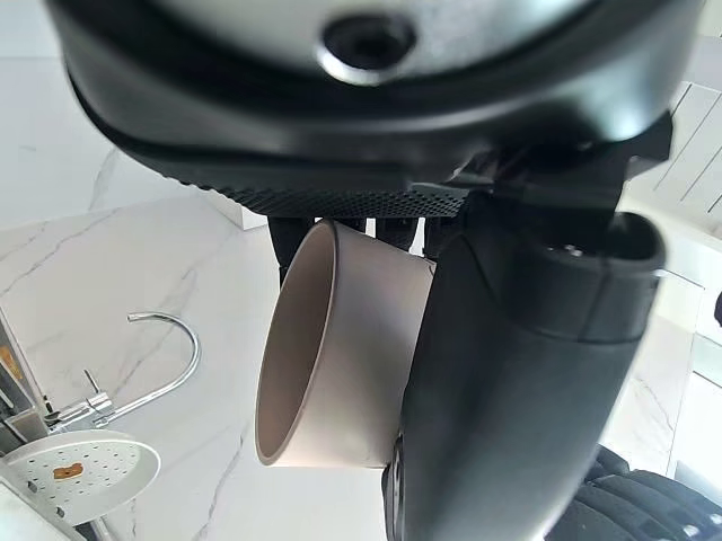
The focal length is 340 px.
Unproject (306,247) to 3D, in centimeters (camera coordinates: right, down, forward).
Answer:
(-2.6, -1.3, 12.4)

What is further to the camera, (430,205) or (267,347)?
(267,347)

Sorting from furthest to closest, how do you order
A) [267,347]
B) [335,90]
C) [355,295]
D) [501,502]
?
[267,347], [355,295], [501,502], [335,90]

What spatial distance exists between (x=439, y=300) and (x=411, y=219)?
0.237 feet

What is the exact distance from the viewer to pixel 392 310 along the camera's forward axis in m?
0.094

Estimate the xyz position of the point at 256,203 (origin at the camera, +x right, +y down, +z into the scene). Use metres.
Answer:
(-0.034, -0.023, 0.097)

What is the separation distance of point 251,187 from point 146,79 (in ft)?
0.087

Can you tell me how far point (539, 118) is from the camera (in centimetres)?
4.8

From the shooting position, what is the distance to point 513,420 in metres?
0.060

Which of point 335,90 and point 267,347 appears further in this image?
point 267,347

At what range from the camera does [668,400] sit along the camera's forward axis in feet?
2.902

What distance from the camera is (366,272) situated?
9.4 centimetres

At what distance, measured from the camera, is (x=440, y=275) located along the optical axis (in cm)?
6.7

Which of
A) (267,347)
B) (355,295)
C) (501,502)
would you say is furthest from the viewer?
(267,347)

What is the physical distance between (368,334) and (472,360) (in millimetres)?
35

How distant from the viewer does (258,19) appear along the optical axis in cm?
4.0

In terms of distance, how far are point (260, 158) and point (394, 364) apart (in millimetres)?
60

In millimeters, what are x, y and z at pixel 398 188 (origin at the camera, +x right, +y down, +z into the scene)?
(4, -18, 67)

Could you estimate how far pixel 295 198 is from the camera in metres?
0.094

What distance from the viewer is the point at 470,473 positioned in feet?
0.223

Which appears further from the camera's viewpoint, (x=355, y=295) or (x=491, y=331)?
(x=355, y=295)

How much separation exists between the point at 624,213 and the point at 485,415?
0.133 feet

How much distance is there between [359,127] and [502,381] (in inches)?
1.85
